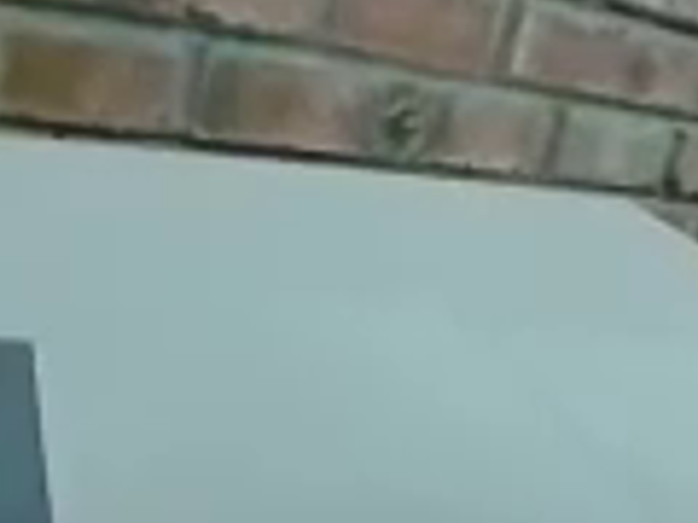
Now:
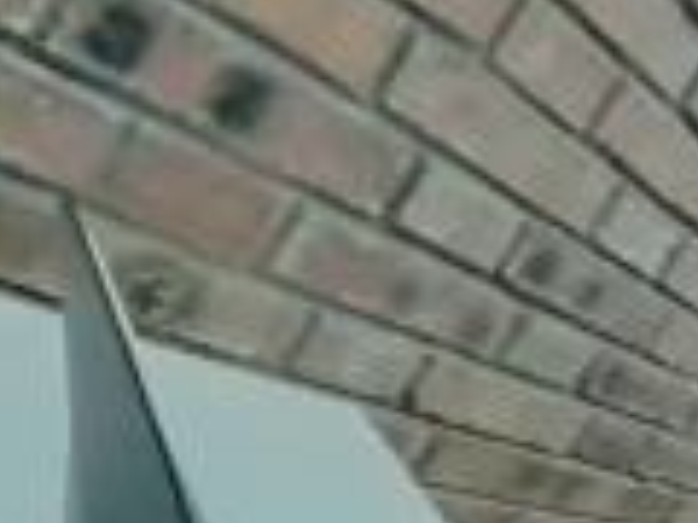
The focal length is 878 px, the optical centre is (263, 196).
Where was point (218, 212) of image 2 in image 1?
[444, 24]
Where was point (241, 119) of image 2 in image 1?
out of view
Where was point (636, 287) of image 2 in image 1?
out of view
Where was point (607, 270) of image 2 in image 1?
out of view
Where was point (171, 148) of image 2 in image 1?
out of view
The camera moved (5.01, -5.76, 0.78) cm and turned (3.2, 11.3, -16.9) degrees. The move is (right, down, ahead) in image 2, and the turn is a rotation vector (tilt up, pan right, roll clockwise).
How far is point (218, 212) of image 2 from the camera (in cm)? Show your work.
In image 1: (444, 24)
Lens distortion: small
Corrected for the turn = (444, 24) rotated by (-3.2, -11.3, 16.9) degrees = (303, 111)
Shift in y = 111 - 212 = -101 px
Pixels from centre = 111 - 196 = -85 px
Depth = (focal length · move down - pixels from centre · move ahead) / shift = (878 · (-5.76) - (-85) · 0.78) / (-101) = (-5057.28 - (-66.3)) / (-101) = -4990.98 / (-101) = 49.4 cm
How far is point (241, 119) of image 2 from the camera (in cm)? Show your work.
In image 1: out of view, so can't triangulate
Depth by eye ≈ 46.6 cm
